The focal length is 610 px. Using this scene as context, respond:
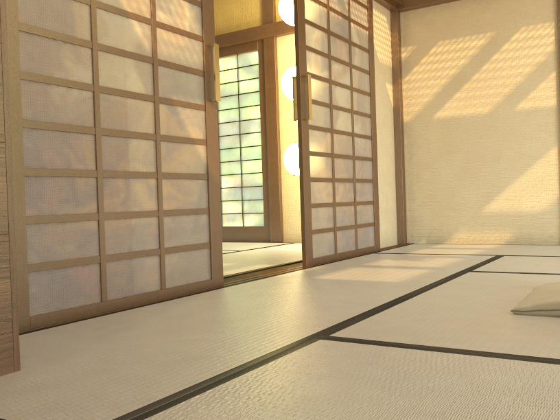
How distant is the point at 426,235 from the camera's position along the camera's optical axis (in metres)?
5.84

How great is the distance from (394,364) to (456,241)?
428cm

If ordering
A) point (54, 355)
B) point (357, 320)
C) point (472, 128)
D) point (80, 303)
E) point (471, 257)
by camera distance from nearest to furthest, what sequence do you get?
point (54, 355)
point (357, 320)
point (80, 303)
point (471, 257)
point (472, 128)

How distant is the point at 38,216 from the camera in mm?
2280

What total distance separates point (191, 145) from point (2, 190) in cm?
152

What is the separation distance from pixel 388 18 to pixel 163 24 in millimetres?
3432

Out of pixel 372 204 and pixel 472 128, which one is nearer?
pixel 372 204

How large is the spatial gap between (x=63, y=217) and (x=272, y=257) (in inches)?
102

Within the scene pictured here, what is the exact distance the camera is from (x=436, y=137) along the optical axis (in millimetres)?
5766

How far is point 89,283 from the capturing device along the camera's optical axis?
2495 mm

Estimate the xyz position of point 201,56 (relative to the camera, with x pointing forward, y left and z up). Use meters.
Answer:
(3.17, 0.41, 0.80)

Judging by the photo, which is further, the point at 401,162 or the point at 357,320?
the point at 401,162

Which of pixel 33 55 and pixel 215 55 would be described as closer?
pixel 33 55

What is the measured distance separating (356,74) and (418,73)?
1.20 m

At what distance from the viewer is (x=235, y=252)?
18.0 feet

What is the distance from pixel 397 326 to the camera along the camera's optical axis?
211 centimetres

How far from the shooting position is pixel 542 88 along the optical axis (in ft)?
17.4

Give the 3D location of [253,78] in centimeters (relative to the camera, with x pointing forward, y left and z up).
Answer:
(677, 30, 146)

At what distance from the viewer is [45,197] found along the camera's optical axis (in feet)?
7.60

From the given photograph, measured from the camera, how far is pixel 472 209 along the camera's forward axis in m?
5.62

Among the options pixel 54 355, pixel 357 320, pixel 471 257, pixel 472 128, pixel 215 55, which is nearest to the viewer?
pixel 54 355

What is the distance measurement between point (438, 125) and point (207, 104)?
3174mm

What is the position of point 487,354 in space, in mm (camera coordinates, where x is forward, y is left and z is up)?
(1710, -575, -400)
